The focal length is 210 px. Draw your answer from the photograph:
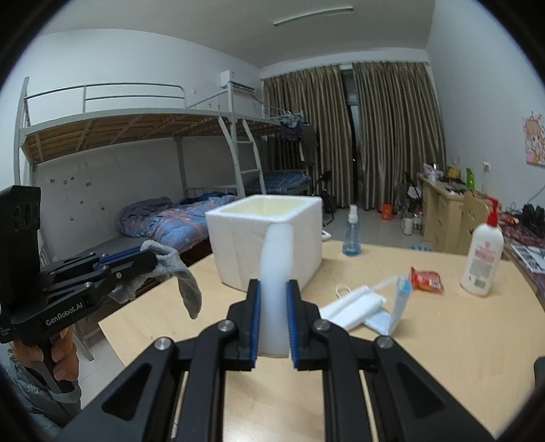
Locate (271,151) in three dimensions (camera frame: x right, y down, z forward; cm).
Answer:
(-2.8, -160.4, 399.1)

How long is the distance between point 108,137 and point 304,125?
2.872 meters

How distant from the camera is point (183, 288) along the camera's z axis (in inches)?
7.83

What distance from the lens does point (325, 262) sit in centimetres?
48.8

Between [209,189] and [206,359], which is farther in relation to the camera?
[209,189]

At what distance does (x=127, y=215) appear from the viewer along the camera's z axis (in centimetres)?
170.2

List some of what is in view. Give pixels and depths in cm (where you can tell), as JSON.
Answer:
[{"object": "blue spray bottle", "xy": [353, 235], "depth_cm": 48.4}, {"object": "white foam strip", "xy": [276, 272], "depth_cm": 12.1}, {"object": "foam box", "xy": [238, 249], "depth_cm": 36.6}, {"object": "white lotion pump bottle", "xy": [482, 258]}, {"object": "red snack packet", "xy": [427, 281], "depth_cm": 31.6}]

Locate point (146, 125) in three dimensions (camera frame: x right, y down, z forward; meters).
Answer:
(-1.125, -0.953, 1.445)

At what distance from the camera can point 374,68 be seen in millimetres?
2392

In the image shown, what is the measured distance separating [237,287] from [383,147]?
3.384 metres

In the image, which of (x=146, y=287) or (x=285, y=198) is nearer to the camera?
(x=285, y=198)

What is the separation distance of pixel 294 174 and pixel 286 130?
0.957 m

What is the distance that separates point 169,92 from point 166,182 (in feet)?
4.089

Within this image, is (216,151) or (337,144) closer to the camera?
(216,151)

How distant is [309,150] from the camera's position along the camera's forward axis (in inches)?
131.42

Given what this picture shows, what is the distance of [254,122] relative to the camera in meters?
2.273

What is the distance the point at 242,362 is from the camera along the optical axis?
6.3 cm

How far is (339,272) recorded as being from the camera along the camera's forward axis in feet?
1.438
